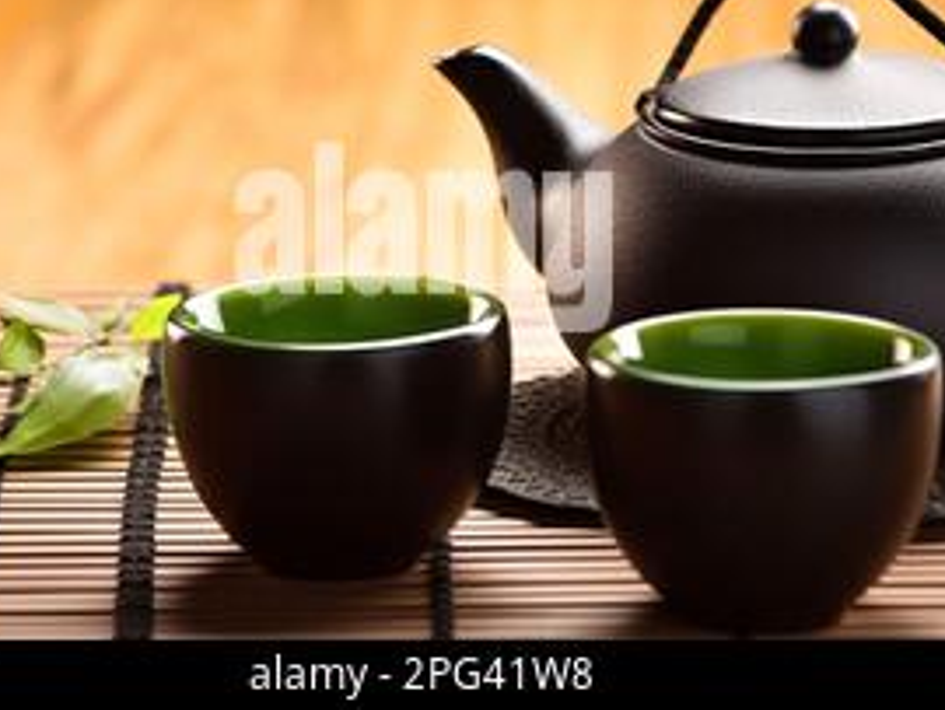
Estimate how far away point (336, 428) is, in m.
0.93
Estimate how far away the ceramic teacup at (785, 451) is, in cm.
88.7
